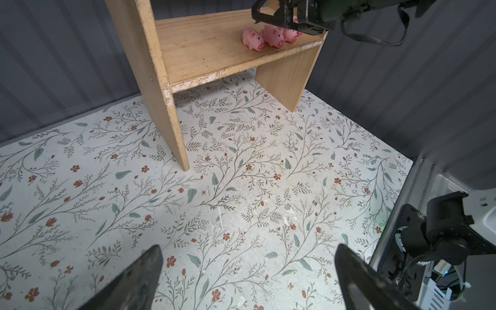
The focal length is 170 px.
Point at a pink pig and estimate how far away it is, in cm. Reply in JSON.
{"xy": [252, 37], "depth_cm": 32.1}
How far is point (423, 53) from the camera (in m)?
0.44
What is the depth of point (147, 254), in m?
0.08
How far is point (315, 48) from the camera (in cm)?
43.6
